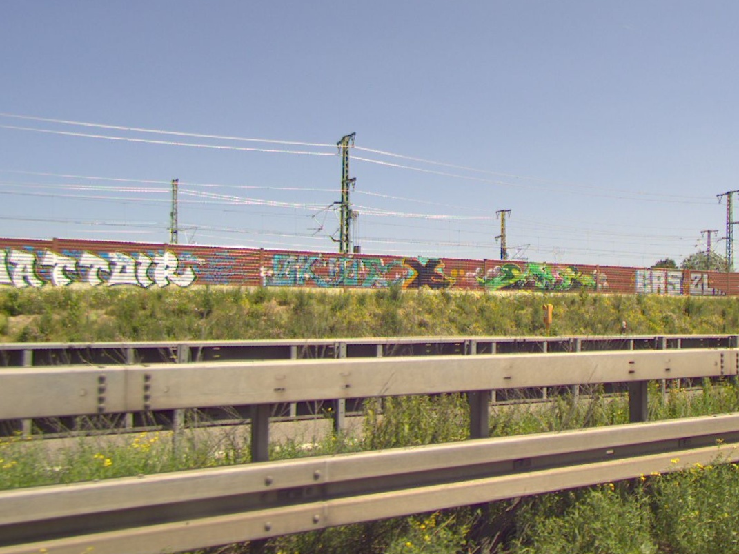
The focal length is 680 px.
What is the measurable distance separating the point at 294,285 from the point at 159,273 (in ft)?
22.7

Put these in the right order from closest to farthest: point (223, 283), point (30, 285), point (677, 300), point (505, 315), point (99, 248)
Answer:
1. point (30, 285)
2. point (99, 248)
3. point (223, 283)
4. point (505, 315)
5. point (677, 300)

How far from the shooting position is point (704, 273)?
54163 millimetres

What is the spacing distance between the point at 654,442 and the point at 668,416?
44cm

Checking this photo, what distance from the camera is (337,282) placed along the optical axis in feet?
132

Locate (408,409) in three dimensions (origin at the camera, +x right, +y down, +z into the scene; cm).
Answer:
(28, 90, 477)

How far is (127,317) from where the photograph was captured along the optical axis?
31.2 m

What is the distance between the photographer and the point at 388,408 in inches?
197

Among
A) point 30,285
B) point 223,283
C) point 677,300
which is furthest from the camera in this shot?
point 677,300

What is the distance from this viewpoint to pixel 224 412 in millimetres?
3303

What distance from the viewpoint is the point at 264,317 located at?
3376cm

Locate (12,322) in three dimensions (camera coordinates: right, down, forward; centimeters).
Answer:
(-1470, 184, 2980)

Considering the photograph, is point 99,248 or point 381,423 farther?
point 99,248

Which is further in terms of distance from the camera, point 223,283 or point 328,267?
point 328,267

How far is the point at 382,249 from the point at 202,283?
36.3 feet

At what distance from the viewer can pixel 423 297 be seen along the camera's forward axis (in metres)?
39.8

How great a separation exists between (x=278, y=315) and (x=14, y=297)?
37.0ft

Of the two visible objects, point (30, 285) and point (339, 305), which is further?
point (339, 305)

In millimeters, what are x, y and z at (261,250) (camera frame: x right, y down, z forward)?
(-5925, -1406, 38534)

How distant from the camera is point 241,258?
38056mm

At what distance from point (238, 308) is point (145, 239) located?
5.97 meters

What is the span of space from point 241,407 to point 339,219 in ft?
155

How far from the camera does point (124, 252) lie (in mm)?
35580
